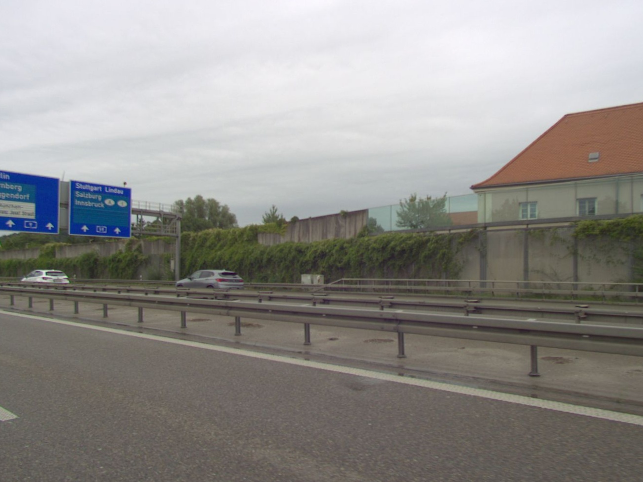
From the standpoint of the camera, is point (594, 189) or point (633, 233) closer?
point (633, 233)

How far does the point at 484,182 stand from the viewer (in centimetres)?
3242

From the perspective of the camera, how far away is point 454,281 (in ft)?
98.6

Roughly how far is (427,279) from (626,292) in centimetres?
1137

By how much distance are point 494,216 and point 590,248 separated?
295 inches

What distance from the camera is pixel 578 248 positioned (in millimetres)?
25142

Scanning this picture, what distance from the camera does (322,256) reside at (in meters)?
39.4

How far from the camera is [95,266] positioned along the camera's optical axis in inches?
3027

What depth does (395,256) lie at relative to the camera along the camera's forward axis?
33.1 m

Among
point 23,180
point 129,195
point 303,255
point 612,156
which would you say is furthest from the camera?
point 129,195

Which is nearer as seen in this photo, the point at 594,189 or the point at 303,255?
the point at 594,189

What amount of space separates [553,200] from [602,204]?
265cm

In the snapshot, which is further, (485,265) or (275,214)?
(275,214)

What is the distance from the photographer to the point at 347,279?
122 ft

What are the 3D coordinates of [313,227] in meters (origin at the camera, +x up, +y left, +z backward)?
(1.13, 0.73, -42.33)

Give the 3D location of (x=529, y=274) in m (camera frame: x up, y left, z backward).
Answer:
(-1.77, -11.39, -26.92)

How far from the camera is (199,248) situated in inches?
2368

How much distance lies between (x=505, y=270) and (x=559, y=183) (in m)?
6.43

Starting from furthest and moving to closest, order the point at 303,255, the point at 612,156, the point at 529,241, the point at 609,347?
the point at 303,255 → the point at 612,156 → the point at 529,241 → the point at 609,347

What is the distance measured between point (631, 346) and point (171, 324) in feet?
33.1

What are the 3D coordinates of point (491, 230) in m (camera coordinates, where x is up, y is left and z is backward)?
(0.56, -9.74, -28.20)

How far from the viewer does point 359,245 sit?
3595 centimetres

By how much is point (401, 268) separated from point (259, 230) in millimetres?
21255
